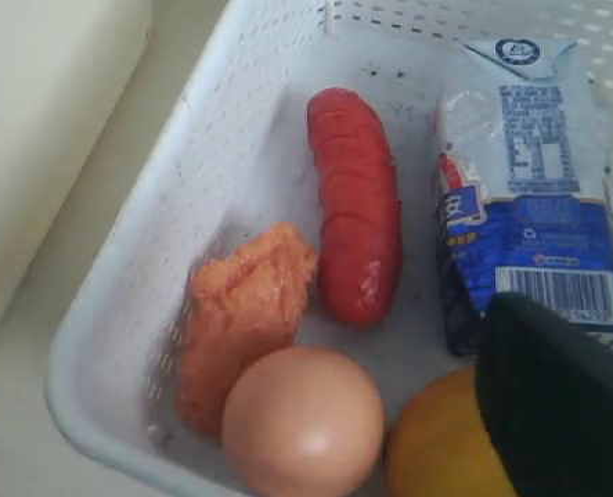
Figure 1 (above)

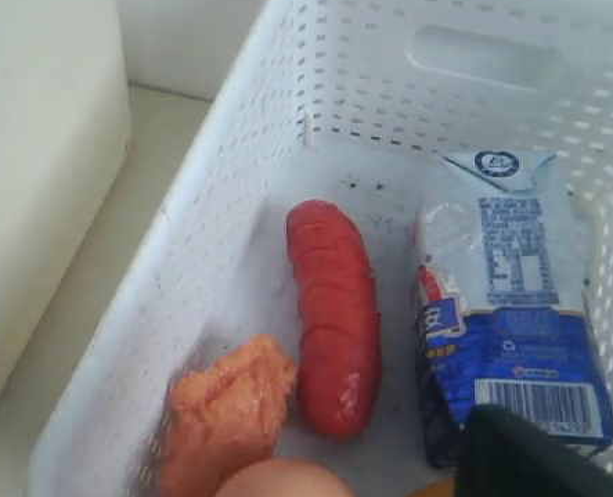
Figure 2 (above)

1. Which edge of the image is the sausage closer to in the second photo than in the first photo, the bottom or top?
bottom
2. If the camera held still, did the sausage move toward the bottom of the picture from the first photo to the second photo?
yes
